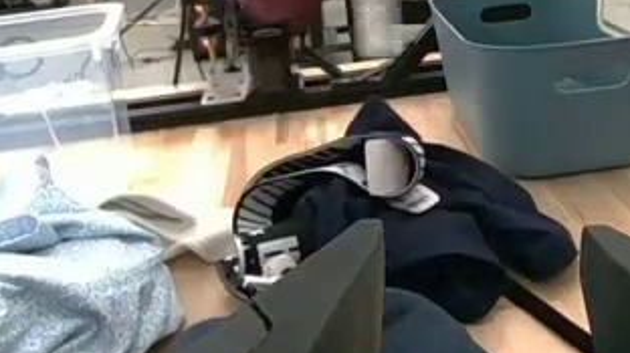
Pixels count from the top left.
camera to point (610, 263) distance pls
Report lengths in centimetres. No need to be exact. Write numbers in words.
nine centimetres
Is the gap between the camera and point (150, 140) smaller than 160 centimetres? Return a boolean.
true
Point (132, 339) or point (618, 172), which one's closer?
point (132, 339)
Along the viewing direction, how far away is point (465, 126)? Report lengths in centimetres. No need to be exact. Write numbers in words.
sixty-seven centimetres
Compute the depth of point (176, 222) in camera coordinates. Report lengths in centimetres. No need to be exact. Write numbers in words.
fifty-three centimetres
Quick one: depth of point (606, 77)? Report lengths in centimetres. No need to be exact. Write numbers in words.
fifty-two centimetres
